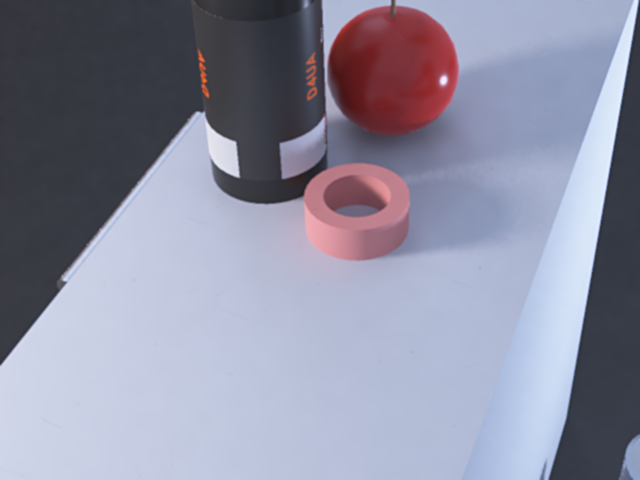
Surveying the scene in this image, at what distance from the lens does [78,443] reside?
17.80 inches

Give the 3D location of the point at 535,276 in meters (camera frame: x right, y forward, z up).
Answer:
(0.099, 0.519, -0.017)

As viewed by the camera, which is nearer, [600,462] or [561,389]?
[561,389]

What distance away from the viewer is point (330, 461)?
441 millimetres

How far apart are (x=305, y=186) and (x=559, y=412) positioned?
0.428m

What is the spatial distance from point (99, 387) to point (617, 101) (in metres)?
0.433

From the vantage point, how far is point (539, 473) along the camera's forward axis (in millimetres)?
840

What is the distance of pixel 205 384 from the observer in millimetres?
473

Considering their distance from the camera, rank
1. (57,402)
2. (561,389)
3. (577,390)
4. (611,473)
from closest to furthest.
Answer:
(57,402), (561,389), (611,473), (577,390)

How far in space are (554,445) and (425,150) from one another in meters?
0.433

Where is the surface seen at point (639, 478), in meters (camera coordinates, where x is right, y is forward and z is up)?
(0.230, 0.810, -0.171)

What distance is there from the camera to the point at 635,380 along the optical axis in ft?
3.405

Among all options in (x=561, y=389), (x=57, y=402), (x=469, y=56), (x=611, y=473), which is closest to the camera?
(x=57, y=402)

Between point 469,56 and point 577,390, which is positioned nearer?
point 469,56

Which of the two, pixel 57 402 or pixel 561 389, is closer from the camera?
pixel 57 402

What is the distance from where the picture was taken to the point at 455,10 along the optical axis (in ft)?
2.287

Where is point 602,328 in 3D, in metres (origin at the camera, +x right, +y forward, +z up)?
(0.273, 1.089, -0.085)

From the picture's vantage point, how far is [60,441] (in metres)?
0.453

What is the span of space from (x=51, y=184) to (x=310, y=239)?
2.651 feet

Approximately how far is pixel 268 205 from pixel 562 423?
50.8cm

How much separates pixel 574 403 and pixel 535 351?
445 millimetres

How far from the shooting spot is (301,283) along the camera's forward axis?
51.8 cm

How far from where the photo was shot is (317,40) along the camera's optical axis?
520mm
